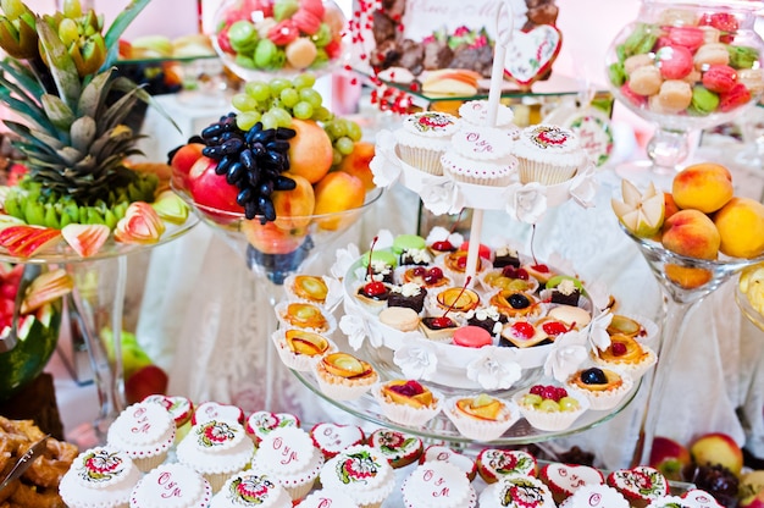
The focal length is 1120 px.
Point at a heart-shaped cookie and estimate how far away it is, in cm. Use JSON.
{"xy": [531, 54], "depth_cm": 141.1}
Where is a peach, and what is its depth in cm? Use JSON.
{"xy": [310, 150], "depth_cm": 114.6}
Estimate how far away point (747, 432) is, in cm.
153.3
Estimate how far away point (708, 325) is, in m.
1.412
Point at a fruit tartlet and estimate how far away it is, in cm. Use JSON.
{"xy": [481, 415], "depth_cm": 93.9}
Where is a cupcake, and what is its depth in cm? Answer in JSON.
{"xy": [216, 451], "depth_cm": 106.9}
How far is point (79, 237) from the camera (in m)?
1.139
